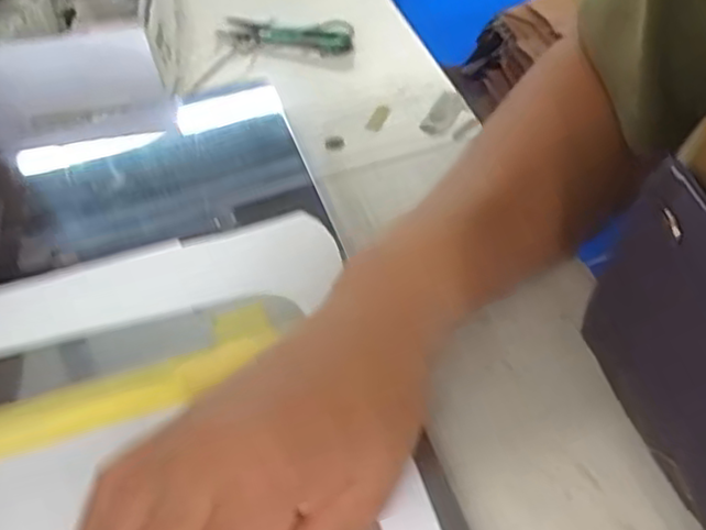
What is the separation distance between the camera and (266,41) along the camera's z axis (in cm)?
54.7

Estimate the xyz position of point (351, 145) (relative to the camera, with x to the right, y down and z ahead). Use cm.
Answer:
(0.2, -7.2, 45.7)

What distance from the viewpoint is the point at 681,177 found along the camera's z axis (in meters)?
0.210

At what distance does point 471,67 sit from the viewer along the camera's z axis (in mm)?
737

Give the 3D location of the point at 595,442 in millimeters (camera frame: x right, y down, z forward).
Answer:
(103, 75, 298)

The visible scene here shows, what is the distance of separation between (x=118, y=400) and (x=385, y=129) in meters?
0.232

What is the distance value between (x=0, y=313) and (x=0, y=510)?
0.103 meters

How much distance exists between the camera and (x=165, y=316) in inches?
14.20

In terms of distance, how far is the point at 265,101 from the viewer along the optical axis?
1.551ft

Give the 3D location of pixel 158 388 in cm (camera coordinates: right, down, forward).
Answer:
(-8.0, 5.3, 32.7)

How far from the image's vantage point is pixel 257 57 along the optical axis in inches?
21.09

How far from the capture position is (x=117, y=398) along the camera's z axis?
328 mm

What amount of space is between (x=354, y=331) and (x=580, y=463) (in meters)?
0.109

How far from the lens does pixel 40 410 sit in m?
0.329

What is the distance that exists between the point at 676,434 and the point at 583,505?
0.068 m

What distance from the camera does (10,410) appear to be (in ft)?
1.089

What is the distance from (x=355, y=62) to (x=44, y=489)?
0.342 m
